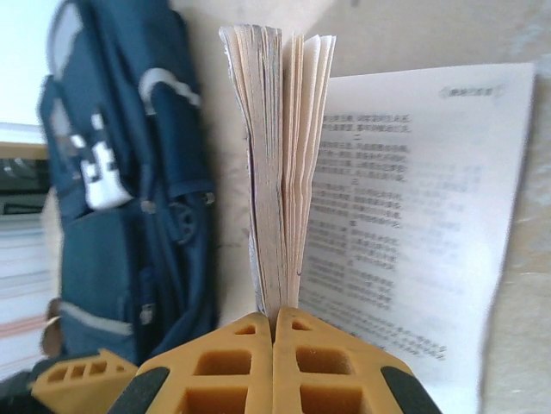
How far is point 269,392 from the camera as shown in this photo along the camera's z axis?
0.186 feet

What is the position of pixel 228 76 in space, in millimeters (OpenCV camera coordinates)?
(-34, -98, 258)

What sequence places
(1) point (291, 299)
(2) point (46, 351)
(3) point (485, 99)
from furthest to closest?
1. (2) point (46, 351)
2. (3) point (485, 99)
3. (1) point (291, 299)

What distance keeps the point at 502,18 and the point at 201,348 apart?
15.8cm

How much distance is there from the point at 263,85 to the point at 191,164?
0.546 ft

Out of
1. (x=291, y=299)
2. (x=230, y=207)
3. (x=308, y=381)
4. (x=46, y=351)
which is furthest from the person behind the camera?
(x=46, y=351)

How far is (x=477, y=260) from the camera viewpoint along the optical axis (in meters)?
0.142

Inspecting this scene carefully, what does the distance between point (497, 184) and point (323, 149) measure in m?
0.090

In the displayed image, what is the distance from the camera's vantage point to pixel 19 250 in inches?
32.10

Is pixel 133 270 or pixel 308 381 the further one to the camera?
pixel 133 270

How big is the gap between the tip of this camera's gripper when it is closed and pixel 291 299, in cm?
0.9

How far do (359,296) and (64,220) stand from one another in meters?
0.426

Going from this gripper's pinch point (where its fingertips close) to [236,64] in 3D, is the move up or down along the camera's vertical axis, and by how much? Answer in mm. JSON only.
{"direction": "up", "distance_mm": 69}

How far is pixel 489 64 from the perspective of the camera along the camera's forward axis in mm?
135

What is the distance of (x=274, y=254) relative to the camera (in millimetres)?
95

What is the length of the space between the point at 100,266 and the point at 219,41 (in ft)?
0.770

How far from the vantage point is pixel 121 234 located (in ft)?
0.931

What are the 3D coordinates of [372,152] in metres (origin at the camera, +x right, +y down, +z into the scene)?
(0.051, -0.027, 0.175)

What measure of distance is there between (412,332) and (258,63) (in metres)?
0.145

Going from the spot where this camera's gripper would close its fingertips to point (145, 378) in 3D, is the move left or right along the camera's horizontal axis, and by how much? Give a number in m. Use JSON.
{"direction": "left", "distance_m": 0.024}

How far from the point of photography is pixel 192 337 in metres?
0.265

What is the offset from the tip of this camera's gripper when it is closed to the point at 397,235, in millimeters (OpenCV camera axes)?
(61, -19, 74)

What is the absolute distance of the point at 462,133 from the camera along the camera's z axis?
143 mm

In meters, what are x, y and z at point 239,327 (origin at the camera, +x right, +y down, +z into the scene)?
(-0.008, 0.029, 0.081)

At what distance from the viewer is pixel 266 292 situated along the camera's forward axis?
9.4 centimetres

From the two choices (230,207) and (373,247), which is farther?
(230,207)
